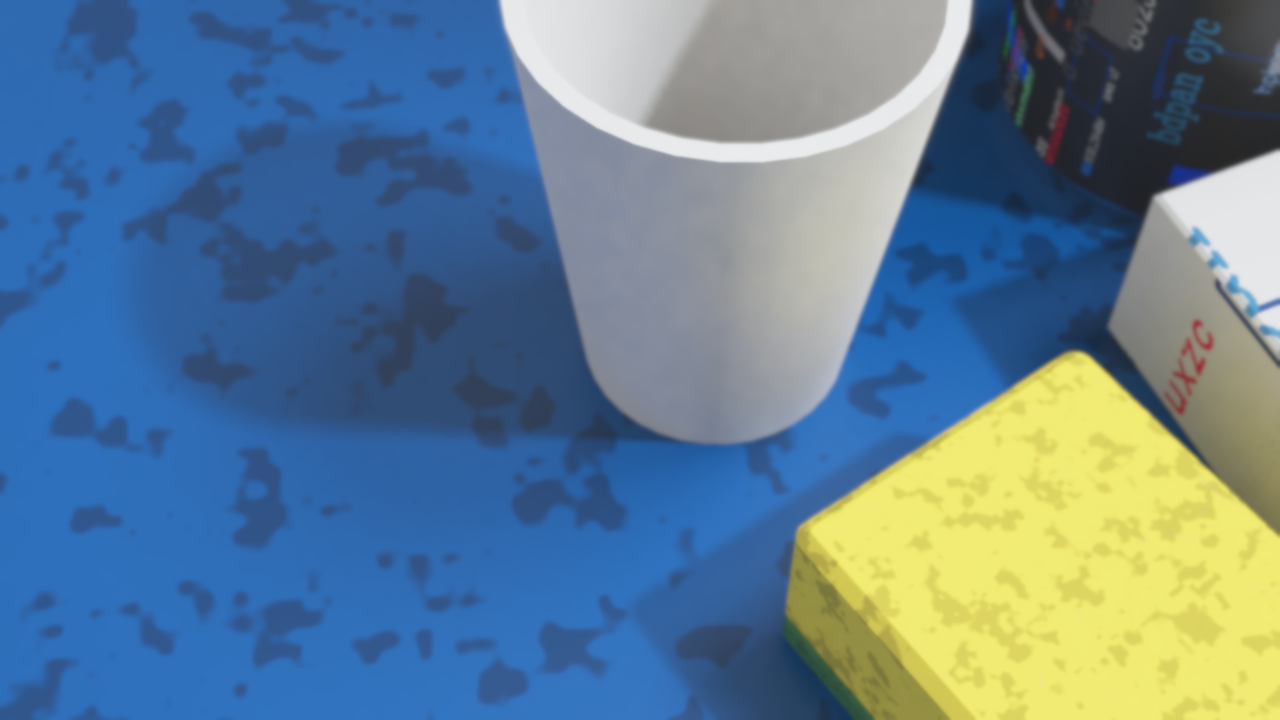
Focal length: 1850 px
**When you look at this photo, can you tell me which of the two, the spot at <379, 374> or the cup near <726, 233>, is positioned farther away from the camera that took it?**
spot at <379, 374>

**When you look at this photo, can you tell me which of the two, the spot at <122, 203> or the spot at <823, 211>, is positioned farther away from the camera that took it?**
spot at <122, 203>

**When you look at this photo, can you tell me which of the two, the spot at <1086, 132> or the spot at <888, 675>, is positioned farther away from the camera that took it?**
spot at <1086, 132>

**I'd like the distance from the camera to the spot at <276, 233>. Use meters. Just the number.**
0.338

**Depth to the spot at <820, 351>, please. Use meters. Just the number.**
0.295

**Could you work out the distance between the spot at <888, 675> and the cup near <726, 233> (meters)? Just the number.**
0.067

